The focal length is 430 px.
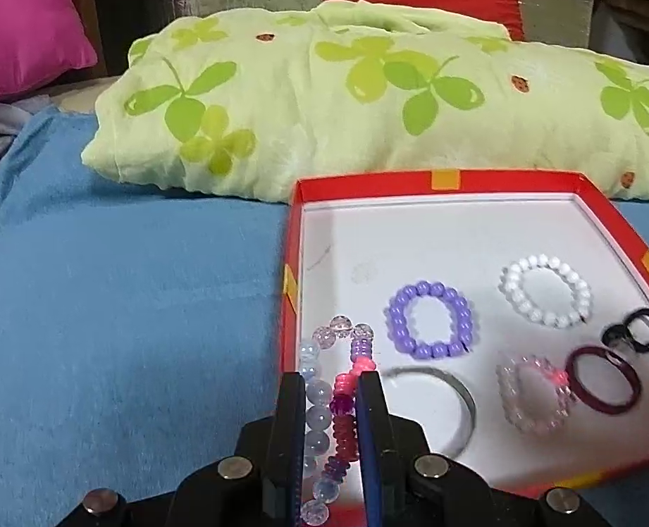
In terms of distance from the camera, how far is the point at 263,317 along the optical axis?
275mm

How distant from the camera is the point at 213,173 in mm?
365

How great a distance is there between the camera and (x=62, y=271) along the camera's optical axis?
32.5cm

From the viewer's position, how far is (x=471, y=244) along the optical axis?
0.31 metres

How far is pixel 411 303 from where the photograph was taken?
10.61 inches

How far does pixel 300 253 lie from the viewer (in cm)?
31.3

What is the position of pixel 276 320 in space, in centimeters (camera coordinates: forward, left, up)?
(27.2, 3.0, -3.6)

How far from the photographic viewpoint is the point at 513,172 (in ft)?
1.14

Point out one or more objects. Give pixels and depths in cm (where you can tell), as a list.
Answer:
- pastel bracelet (335, 411)
- green pillow (395, 101): 34.7 cm

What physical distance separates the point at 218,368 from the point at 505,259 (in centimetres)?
21.2

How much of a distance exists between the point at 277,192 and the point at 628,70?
0.41 meters

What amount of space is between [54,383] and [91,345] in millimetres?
38

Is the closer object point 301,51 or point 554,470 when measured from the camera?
point 554,470

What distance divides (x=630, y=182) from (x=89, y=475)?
0.50m

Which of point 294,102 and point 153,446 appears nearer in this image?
point 153,446

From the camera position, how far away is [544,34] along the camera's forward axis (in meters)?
0.78

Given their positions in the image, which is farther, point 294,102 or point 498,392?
point 294,102

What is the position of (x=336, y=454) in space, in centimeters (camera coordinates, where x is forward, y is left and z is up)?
(11.7, -0.3, -5.5)
